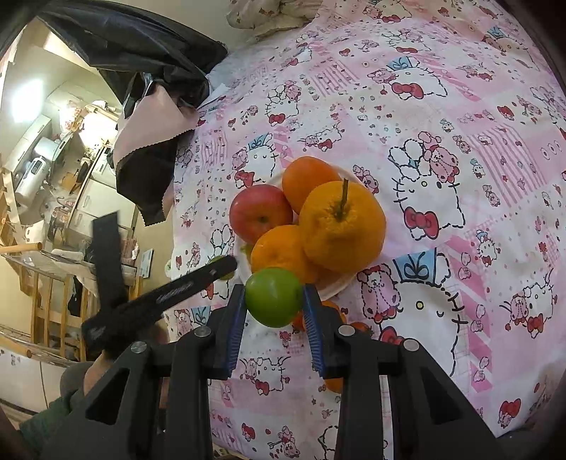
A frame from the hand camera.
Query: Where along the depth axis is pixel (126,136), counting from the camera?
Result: 17.9 in
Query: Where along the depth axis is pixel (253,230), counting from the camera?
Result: 10.5 in
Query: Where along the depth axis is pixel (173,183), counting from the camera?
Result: 20.8 in
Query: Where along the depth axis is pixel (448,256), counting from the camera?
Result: 6.7 in
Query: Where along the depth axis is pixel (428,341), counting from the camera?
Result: 6.1 in
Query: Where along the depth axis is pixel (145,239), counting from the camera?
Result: 74.1 in
